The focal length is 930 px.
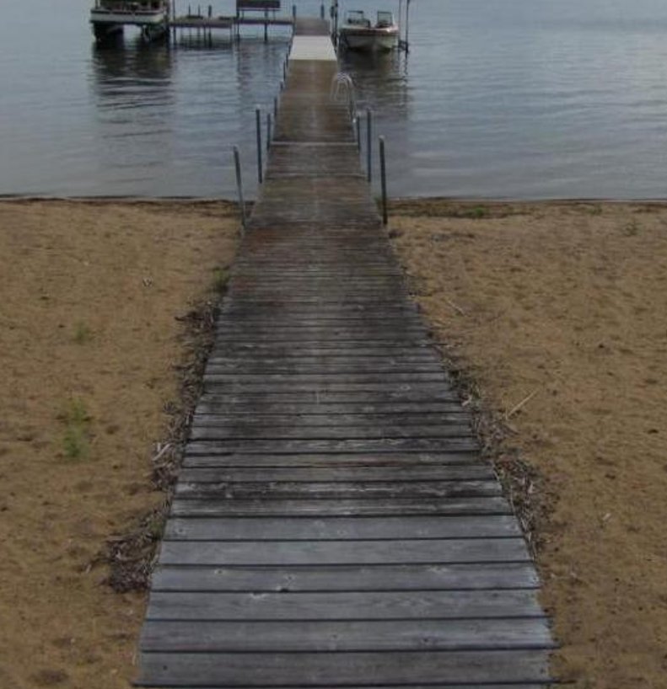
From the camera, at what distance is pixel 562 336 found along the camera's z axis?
8.84 m

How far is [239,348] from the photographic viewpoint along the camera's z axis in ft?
25.3

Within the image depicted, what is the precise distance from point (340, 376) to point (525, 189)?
1223 cm

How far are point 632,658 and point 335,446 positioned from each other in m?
2.31

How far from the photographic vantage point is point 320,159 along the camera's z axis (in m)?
15.4

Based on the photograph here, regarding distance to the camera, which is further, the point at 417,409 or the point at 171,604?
the point at 417,409

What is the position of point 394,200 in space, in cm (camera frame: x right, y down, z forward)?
(109, -260, 1665)

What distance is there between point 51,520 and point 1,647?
1.18 m

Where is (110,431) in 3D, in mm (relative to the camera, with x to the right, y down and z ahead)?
(-1624, 636, 6796)

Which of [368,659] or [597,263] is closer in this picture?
[368,659]

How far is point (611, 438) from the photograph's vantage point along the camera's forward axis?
6729mm

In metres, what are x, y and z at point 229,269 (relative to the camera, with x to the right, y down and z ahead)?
(-1.18, -0.85, 10.56)

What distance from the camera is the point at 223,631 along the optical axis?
175 inches

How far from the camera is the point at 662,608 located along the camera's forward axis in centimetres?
481

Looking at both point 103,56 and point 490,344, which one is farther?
point 103,56

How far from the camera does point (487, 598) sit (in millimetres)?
4692

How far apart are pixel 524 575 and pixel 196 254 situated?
25.6ft

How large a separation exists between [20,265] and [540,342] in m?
6.01

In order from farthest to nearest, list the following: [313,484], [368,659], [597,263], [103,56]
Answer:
[103,56] > [597,263] > [313,484] > [368,659]

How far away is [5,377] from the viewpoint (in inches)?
305

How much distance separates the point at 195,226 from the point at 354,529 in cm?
907

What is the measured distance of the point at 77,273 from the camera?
419 inches

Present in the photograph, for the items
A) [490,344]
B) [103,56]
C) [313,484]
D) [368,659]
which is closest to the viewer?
[368,659]
